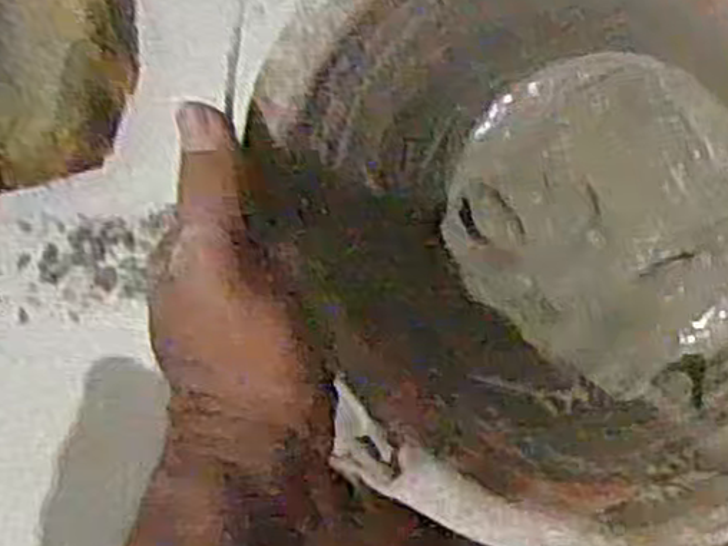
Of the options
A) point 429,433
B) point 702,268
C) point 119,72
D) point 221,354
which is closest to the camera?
point 221,354

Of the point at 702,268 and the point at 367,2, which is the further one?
the point at 702,268

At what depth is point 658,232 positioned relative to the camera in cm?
50.5

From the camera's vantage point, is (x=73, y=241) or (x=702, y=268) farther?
(x=73, y=241)

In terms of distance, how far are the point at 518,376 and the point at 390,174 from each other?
0.363 feet

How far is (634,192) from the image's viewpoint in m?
0.511

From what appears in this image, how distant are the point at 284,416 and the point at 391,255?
0.371 ft

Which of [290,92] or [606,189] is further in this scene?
[606,189]

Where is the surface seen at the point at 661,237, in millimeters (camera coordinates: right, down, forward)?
(144, -18, 504)

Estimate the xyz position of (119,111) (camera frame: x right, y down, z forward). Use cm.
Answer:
(-13.0, -8.8, 61.8)

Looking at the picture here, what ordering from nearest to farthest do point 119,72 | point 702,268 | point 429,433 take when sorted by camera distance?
point 429,433
point 702,268
point 119,72

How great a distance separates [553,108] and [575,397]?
145 mm

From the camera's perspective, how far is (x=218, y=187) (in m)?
0.396

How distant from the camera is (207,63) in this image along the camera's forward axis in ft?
2.055

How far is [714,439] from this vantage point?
0.420 m

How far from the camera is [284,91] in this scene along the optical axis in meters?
0.430

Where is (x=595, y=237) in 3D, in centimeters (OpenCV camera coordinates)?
(11.5, -1.8, 52.0)

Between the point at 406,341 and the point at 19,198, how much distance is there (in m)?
0.277

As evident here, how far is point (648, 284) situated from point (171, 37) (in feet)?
0.982

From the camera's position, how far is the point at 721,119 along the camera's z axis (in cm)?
48.2

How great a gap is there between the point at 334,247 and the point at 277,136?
51 mm

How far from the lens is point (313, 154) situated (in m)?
0.446

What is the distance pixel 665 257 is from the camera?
0.504 m
